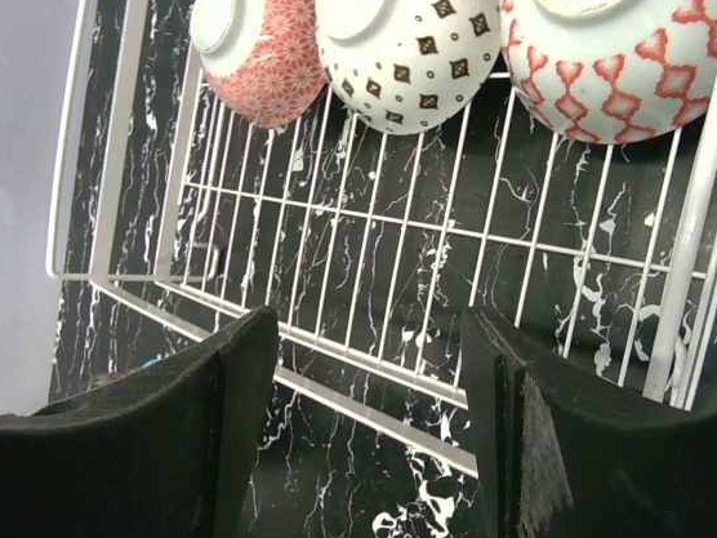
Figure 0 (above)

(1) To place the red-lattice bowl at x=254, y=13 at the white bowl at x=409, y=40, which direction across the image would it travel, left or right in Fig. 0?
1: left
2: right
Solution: 2
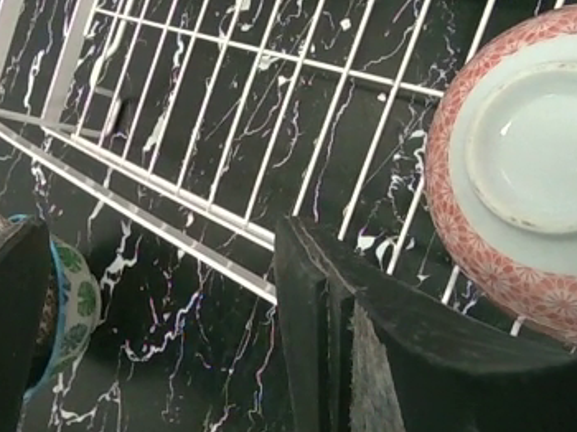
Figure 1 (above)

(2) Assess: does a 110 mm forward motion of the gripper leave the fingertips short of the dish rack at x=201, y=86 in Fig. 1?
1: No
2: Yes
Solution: 2
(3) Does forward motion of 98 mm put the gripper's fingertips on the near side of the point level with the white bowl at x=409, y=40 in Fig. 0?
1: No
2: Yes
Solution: 2
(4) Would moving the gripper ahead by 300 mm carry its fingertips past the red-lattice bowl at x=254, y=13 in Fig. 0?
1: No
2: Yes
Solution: 2
